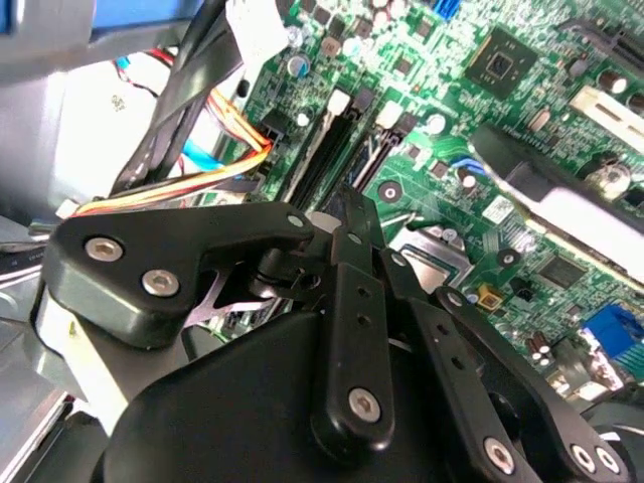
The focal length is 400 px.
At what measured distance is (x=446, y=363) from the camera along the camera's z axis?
8.5 cm

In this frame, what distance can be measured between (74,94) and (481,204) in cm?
21.4

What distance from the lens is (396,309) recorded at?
0.11 meters

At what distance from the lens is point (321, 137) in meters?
0.17

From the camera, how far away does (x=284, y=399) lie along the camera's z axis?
68mm

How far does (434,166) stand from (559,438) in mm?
130

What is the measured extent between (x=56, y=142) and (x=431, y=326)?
222 millimetres

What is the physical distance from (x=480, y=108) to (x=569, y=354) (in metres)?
0.16

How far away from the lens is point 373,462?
0.06 m

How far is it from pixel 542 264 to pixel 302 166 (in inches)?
5.45

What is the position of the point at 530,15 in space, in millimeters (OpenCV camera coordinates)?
(82, -87, 153)

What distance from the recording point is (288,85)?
0.17 m

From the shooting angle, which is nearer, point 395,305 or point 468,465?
point 468,465

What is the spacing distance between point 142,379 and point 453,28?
164 millimetres

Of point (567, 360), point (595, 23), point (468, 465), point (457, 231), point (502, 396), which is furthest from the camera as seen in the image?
point (567, 360)

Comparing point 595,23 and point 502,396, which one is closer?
point 502,396

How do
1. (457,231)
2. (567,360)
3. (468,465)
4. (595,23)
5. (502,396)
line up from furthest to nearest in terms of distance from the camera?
1. (567,360)
2. (457,231)
3. (595,23)
4. (502,396)
5. (468,465)

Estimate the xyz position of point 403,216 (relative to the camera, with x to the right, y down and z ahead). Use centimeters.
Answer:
(4.1, -1.1, 20.0)

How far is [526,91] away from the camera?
168mm

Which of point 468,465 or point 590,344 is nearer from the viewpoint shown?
point 468,465

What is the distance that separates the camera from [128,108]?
144mm

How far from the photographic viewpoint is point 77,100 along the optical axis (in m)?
0.20

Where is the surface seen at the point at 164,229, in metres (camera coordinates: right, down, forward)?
(-0.035, -0.002, 0.089)
